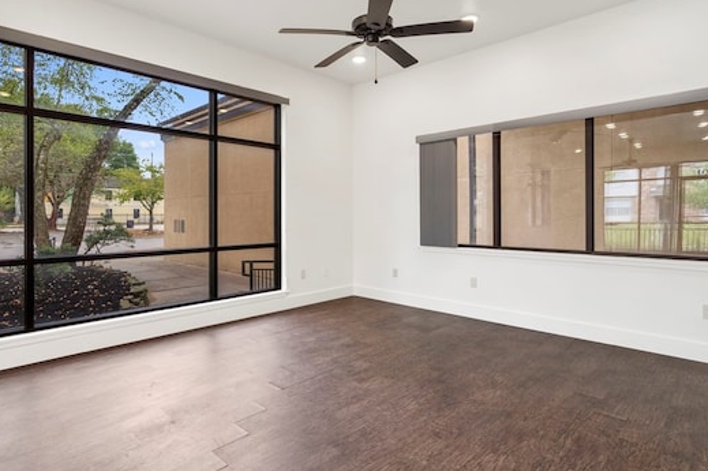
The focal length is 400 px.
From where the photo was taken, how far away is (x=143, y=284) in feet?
13.6

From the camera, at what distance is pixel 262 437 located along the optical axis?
2.36 metres

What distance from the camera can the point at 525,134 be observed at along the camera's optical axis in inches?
190

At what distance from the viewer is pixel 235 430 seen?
95.4 inches

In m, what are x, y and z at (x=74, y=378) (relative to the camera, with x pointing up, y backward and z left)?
(-1.13, -3.03, 2.21)

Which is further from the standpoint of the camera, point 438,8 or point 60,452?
point 438,8

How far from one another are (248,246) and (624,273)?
411cm

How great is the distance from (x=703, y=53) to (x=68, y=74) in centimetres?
570

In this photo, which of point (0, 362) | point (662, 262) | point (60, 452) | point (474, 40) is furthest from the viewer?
point (474, 40)

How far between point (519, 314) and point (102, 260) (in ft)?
14.9

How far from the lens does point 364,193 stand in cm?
622

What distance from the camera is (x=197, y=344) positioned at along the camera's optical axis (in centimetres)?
391

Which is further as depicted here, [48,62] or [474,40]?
[474,40]

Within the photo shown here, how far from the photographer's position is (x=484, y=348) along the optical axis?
4028 millimetres

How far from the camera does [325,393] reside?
2951mm

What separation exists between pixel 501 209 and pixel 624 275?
4.61ft

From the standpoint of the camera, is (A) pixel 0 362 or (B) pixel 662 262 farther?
(B) pixel 662 262

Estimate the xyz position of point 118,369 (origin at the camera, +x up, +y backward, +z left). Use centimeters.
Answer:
(-112, -325, 199)

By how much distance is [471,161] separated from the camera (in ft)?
17.2

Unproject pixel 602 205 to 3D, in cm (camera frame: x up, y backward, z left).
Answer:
(32, -432, -254)

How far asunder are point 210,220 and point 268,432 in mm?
2877

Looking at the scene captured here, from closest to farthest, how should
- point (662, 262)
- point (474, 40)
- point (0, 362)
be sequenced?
point (0, 362) → point (662, 262) → point (474, 40)

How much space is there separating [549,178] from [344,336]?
290 centimetres
